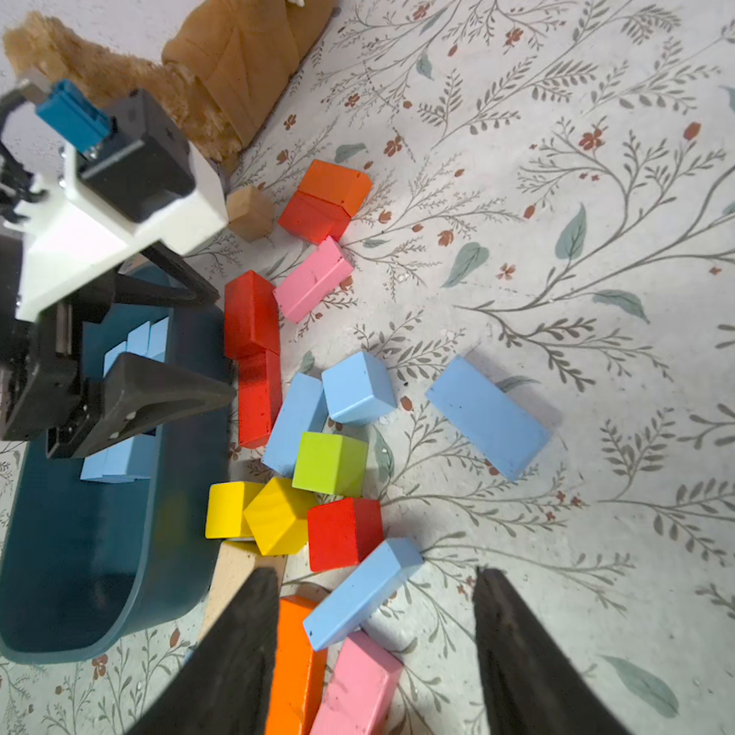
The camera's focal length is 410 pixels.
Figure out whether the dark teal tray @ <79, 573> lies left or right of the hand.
Left
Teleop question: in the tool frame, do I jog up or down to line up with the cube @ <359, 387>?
Down
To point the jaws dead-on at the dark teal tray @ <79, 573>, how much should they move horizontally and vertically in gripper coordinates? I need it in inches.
9.2 in left; 7.6 in down
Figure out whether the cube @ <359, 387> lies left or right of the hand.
Left
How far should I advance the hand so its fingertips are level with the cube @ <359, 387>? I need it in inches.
About 5.5 in
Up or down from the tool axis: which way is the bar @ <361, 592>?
Down
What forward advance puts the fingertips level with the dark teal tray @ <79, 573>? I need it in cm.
About 15.2 cm
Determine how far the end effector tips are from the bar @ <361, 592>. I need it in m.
About 0.116 m
